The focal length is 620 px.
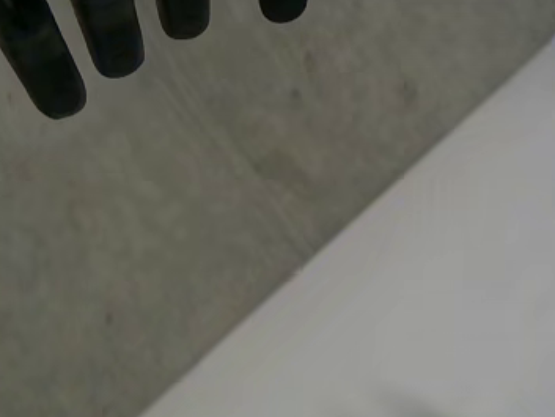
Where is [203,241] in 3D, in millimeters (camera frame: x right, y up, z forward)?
(-79, -36, 664)

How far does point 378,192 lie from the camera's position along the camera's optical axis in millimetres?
722

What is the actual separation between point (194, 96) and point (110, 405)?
0.334 m

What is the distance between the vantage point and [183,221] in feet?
2.158

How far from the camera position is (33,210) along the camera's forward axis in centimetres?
61.4

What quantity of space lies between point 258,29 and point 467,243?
1.150ft

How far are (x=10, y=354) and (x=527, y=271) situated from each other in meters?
0.492

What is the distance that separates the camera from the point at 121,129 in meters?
0.638

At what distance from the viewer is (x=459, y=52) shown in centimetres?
75.1

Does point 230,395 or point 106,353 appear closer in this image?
point 230,395

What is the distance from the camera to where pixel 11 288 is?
1.999 feet

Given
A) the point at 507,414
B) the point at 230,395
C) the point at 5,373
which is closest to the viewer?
the point at 507,414

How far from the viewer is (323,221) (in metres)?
0.704

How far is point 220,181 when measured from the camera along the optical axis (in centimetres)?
66.9

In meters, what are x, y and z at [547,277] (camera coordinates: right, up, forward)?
(0.158, -0.040, 0.352)

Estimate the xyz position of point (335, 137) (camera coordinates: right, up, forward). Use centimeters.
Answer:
(6.6, 7.9, 70.7)

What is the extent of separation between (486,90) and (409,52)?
11.3 centimetres

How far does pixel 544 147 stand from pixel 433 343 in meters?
0.228

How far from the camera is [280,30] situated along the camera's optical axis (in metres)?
0.685

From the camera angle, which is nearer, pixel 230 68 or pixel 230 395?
pixel 230 395

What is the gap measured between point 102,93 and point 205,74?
0.348 feet

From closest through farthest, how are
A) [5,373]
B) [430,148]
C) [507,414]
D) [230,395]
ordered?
[507,414] → [230,395] → [5,373] → [430,148]

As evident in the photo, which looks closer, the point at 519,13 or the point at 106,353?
the point at 106,353
